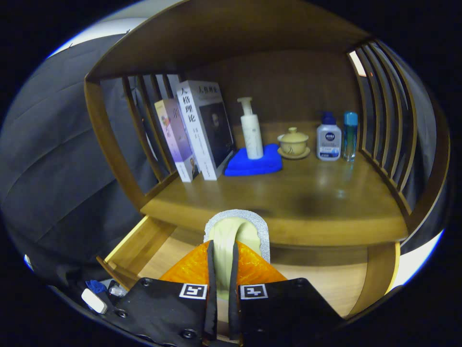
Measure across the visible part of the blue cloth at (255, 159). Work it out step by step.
Physical size ~ 13.1 cm
Edges: (227, 164), (280, 156)
Size in the image = sqrt((280 - 227)**2 + (164 - 156)**2) = 54 px
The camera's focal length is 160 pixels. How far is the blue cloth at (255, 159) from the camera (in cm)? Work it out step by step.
Depth = focal length * physical size / size in the image = 160 * 13.1 / 54 = 38.8 cm
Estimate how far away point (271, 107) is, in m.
0.393
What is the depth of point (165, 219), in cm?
28.4
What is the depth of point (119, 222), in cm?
72.8
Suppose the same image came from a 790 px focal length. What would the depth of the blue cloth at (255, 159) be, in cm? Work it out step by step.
Depth = focal length * physical size / size in the image = 790 * 13.1 / 54 = 191.6 cm
